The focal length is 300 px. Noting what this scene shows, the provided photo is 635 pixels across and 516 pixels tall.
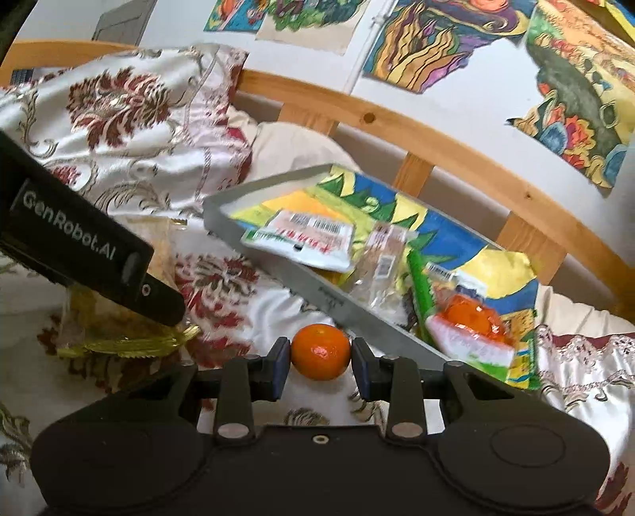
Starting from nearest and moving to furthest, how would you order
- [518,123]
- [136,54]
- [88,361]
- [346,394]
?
[88,361], [346,394], [136,54], [518,123]

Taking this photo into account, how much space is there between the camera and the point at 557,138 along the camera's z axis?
1.138 ft

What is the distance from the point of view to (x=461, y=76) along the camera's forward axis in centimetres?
39.5

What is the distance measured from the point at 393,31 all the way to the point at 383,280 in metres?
0.505

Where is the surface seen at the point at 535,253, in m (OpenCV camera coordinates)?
(0.329, -0.032, 0.367)

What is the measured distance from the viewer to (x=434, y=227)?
15.46 inches

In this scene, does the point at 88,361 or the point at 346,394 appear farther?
the point at 346,394

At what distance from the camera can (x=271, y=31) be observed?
52.0 cm

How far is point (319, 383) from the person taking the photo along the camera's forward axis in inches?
7.14

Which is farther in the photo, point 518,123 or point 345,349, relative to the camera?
point 518,123

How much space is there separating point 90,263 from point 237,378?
62mm

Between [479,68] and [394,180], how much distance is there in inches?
11.00

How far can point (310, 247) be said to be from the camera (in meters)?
0.251

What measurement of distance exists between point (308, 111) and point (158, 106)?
264 millimetres

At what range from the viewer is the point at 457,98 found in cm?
41.5

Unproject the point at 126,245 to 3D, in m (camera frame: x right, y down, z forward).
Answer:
(-0.065, -0.009, 0.083)

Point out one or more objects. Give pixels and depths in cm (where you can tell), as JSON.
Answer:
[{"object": "clear wrapped bar", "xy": [381, 258]}, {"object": "orange jelly pack", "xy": [468, 326], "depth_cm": 19.6}, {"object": "pillow", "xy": [131, 115], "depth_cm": 30.9}, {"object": "grey metal tray", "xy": [318, 284], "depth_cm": 23.6}, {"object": "wooden headboard rail", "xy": [437, 135], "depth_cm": 39.4}]

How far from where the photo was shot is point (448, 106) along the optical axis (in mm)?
427
